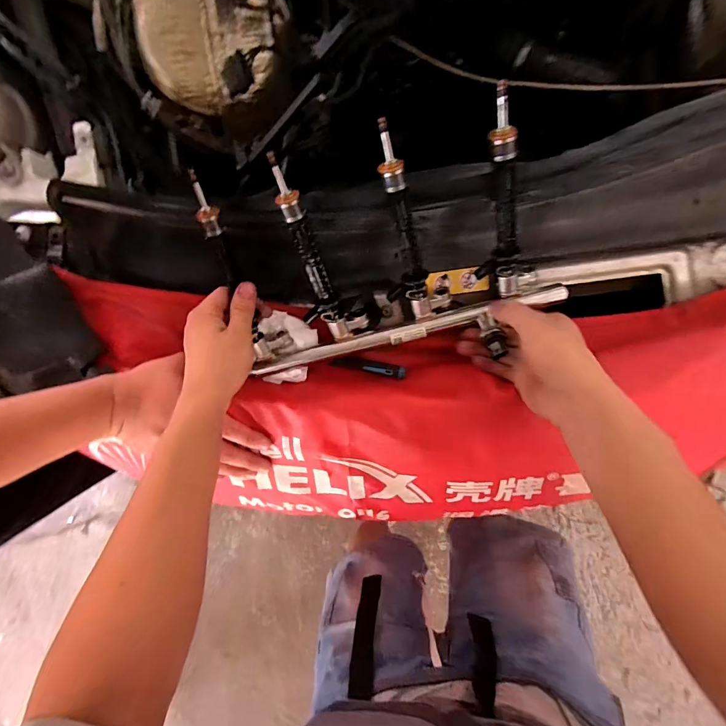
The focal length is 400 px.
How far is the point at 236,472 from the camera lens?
46.3 centimetres

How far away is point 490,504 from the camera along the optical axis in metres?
0.471

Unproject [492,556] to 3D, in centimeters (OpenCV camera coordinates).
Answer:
(22.0, 32.9, 66.6)

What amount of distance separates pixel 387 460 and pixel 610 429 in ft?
0.744

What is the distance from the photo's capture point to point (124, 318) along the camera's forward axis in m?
0.481

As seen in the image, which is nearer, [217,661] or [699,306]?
[699,306]

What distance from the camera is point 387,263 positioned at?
1.411 ft

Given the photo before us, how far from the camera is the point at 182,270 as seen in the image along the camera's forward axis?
493 millimetres

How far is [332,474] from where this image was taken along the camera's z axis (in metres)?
0.457

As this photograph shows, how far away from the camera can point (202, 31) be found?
422 mm

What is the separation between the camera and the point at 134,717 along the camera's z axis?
0.250m

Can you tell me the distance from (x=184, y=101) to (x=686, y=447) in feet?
2.210

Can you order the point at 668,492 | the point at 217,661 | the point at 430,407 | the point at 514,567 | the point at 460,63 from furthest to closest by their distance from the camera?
the point at 217,661 → the point at 514,567 → the point at 460,63 → the point at 430,407 → the point at 668,492

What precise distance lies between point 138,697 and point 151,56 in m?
0.593

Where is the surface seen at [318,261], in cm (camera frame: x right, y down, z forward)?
(-4.1, -9.4, 37.1)

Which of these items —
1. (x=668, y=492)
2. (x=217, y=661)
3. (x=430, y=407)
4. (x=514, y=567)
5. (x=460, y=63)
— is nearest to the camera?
(x=668, y=492)

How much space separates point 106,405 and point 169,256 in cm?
18.4

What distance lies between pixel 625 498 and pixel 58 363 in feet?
1.840

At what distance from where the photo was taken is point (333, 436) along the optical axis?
0.422 meters

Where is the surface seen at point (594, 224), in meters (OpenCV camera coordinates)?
(0.242, -0.144, 0.412)

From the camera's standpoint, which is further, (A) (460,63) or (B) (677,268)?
(A) (460,63)

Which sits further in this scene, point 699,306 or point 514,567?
point 514,567

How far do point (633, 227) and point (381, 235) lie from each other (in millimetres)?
263
